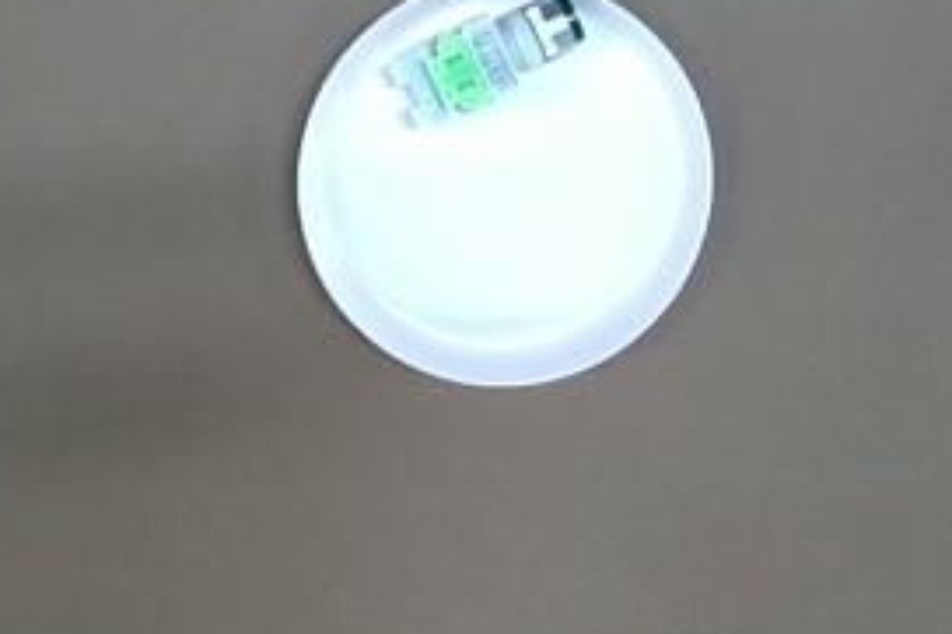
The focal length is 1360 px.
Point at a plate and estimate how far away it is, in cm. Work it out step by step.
Location: (509, 243)
Opposite edges: (299, 180), (712, 180)
Apparent size = 712 - 299 = 413 px
Physical size: about 18.5 cm
Depth = focal length * physical size / apparent size = 1360 * 18.5 / 413 = 60.9 cm
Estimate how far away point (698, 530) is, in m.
0.641
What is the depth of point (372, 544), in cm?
64.0
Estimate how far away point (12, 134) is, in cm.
61.1
